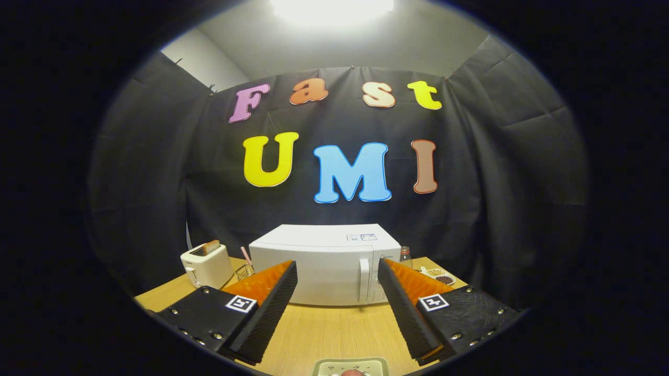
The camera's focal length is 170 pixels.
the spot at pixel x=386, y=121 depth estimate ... 76.9 cm.
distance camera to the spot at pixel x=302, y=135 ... 79.7 cm.
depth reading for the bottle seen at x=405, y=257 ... 43.1 cm.
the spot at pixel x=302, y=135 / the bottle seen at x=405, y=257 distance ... 75.3 cm.
